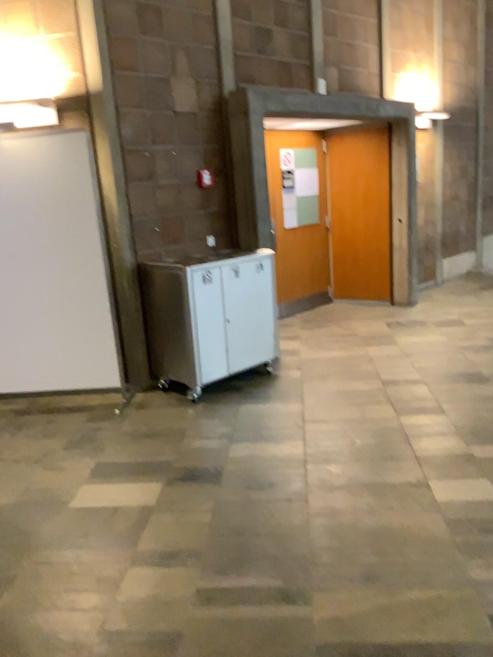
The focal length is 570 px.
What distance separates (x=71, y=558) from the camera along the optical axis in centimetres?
247

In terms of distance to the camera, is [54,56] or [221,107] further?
[221,107]

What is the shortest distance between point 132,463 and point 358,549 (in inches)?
57.5

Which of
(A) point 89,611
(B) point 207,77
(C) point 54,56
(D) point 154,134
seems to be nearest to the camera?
(A) point 89,611

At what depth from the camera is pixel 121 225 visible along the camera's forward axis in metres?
4.18

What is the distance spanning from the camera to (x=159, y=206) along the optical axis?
442 centimetres

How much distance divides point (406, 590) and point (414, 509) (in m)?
0.55

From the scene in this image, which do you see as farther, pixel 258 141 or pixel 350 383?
pixel 258 141

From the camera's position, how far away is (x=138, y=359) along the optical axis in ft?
14.8

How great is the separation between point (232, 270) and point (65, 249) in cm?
119

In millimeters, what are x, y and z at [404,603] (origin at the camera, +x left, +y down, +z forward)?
(-570, 997, 2063)

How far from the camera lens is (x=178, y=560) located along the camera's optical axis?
7.88ft

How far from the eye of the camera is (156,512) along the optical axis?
2.78 meters

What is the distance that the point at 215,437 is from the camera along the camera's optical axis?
358cm

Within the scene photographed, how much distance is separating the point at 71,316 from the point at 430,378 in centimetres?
271

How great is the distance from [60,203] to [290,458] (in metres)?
2.31

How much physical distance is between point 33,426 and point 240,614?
241 cm

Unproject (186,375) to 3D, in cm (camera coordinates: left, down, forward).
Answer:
(44, 34, 415)

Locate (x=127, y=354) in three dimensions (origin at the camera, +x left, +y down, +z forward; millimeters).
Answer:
(916, 196, 4385)

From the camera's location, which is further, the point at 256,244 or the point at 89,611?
the point at 256,244

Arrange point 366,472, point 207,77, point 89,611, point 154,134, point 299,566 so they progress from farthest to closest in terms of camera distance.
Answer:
1. point 207,77
2. point 154,134
3. point 366,472
4. point 299,566
5. point 89,611

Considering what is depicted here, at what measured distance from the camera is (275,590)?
2.19 metres

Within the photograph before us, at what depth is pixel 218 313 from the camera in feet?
13.7
